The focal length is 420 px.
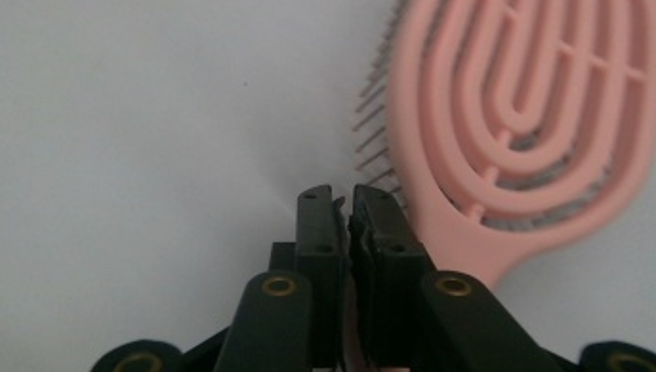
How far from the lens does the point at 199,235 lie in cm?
11.3

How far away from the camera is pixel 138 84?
0.125 meters

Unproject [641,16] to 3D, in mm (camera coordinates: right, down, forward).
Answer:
(81, -44, 111)

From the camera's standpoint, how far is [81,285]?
101mm

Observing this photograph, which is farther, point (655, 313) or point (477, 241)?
point (655, 313)

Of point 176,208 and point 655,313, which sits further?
point 655,313

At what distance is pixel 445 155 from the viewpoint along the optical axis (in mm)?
89

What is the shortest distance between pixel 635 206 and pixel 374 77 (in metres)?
0.103

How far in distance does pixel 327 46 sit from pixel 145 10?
6.2 cm

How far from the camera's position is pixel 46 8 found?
12.7 centimetres

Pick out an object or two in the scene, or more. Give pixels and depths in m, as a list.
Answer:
- pink hairbrush [523,98]: 0.096 m

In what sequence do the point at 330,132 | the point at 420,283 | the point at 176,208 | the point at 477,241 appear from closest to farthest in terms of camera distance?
the point at 420,283 < the point at 477,241 < the point at 176,208 < the point at 330,132

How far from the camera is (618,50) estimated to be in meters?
0.103

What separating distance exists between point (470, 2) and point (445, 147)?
0.035m

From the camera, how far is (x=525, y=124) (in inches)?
3.68

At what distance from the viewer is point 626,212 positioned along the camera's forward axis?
0.486ft

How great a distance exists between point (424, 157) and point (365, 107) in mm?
54

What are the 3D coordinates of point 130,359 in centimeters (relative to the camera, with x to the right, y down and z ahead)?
(-2.6, 2.3, 5.3)
